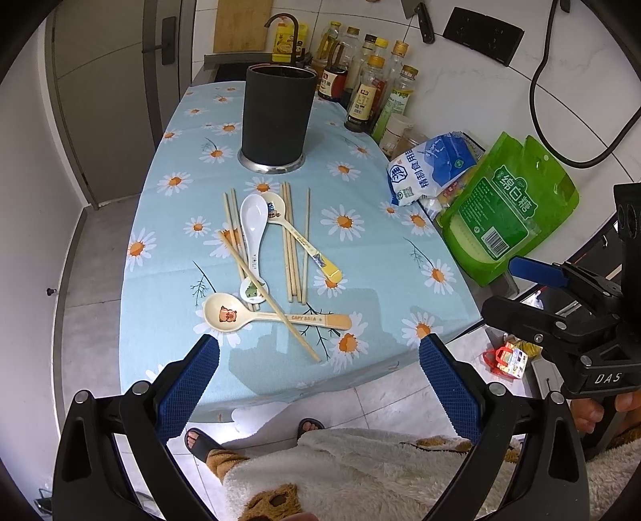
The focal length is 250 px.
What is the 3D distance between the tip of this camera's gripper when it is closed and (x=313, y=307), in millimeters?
142

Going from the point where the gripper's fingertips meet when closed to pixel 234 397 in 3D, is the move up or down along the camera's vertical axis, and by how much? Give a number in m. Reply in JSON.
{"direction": "down", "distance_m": 0.088}

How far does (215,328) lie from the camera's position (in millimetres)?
228

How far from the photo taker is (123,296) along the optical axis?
0.22m

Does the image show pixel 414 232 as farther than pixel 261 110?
Yes

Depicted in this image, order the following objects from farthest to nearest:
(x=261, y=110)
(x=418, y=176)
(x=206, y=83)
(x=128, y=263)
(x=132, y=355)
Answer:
(x=206, y=83), (x=418, y=176), (x=261, y=110), (x=128, y=263), (x=132, y=355)

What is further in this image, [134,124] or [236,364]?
[134,124]

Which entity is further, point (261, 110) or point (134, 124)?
point (134, 124)

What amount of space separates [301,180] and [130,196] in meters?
1.68

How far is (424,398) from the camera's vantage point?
109.6 centimetres

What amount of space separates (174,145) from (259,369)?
1.446 ft

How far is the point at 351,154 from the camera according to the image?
46.2cm

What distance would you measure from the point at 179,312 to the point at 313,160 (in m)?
0.34

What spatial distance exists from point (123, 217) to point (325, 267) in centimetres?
167.2

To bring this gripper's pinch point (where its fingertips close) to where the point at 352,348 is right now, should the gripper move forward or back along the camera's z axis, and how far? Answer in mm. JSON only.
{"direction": "forward", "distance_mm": 123}

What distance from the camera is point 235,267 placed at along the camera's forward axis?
0.904 ft

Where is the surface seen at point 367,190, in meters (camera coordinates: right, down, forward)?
(0.077, -0.133, 0.405)

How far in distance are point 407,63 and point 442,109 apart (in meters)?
0.17

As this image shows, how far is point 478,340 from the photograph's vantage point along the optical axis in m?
1.32

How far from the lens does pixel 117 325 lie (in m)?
0.93

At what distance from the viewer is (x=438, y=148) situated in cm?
36.5

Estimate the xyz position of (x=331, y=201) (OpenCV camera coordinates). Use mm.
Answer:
(14, -101, 369)

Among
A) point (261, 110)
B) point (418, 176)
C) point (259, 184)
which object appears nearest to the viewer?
point (261, 110)

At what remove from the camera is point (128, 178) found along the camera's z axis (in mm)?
1193

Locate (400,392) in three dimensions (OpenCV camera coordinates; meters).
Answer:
(0.393, 0.625, 1.093)

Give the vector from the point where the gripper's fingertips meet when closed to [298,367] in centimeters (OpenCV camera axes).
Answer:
(-2.4, 6.4, 10.1)

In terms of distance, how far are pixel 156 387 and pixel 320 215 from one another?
1.018 ft
